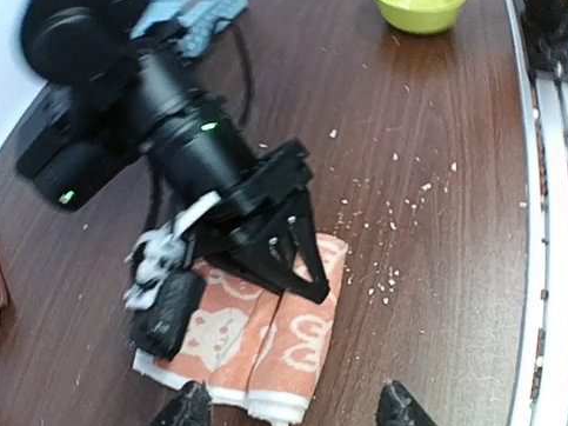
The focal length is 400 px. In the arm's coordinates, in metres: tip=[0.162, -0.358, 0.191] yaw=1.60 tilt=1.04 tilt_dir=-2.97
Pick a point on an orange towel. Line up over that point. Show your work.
Orange towel: pixel (255, 344)
Where the gripper would land: (352, 422)
Gap right in the image: about -0.062 m
Gap up in the image: about 0.055 m
Image right, in the arm's axes = (cos(yaw), sin(yaw)) = (cos(1.60), sin(1.60)) = (-0.029, 1.000)
Image up, in the arm's axes = (-sin(yaw), cos(yaw)) = (-1.000, -0.029)
Move = gap right * image right + gap up * image up = -0.062 * (-0.029, 1.000) + 0.055 * (-1.000, -0.029) = (-0.053, -0.064) m
Goal = tip + move = (0.162, -0.358) + (-0.053, -0.064) = (0.109, -0.422) m
Length of the move = sqrt((-0.053)^2 + (-0.064)^2) = 0.083 m
Already lined up (within 0.02 m)? 0.083 >= 0.02, so no
